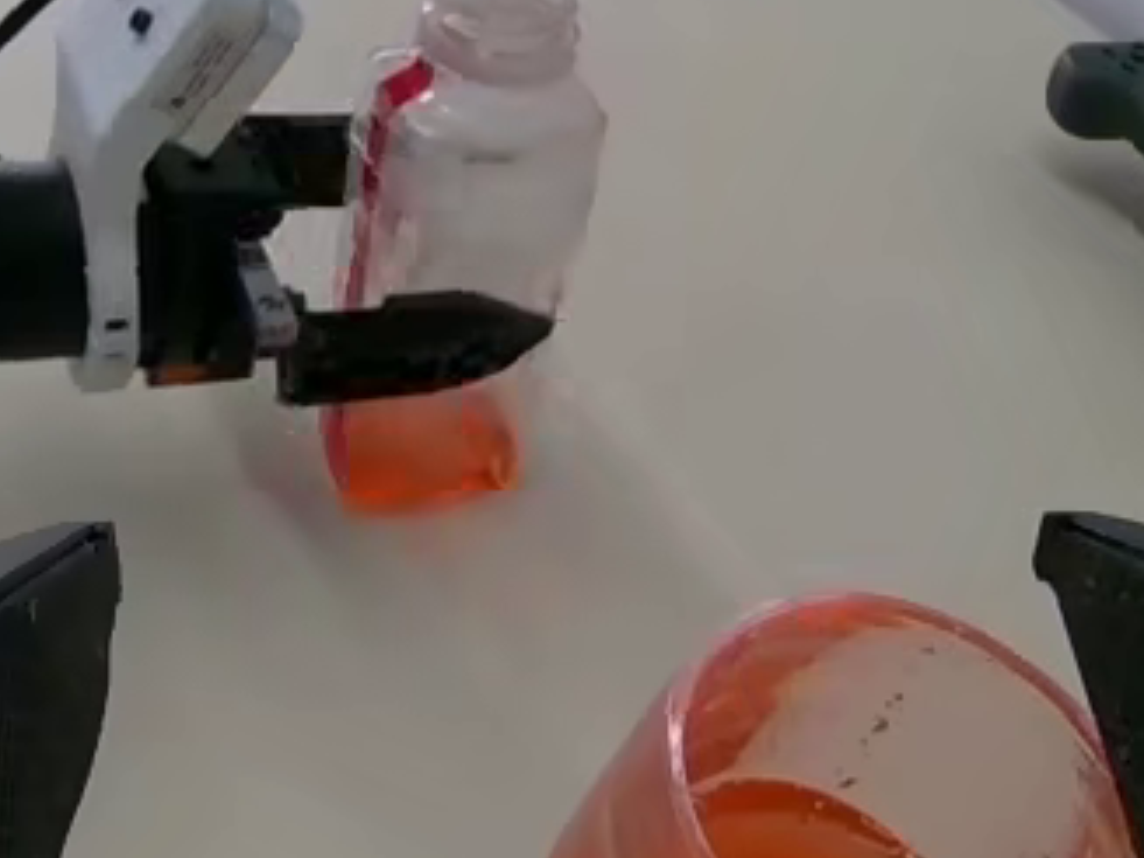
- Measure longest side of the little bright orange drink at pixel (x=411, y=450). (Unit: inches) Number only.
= 2.2
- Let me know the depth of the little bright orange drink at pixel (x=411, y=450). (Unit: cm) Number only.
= 39.7
